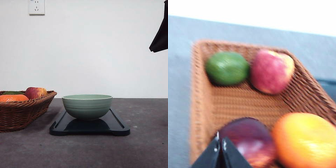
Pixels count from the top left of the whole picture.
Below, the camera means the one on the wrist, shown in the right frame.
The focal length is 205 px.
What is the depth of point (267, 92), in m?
0.353
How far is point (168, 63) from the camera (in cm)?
42.8
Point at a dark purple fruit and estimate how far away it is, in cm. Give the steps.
Location: (249, 142)
Opposite edges: (231, 121), (273, 160)
Span in the image = sqrt((273 - 231)**2 + (160 - 121)**2) = 57 px
Actual span ~ 5.7 cm
Depth = focal length * actual span / span in the image = 205 * 5.7 / 57 = 20.5 cm
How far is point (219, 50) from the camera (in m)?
0.397
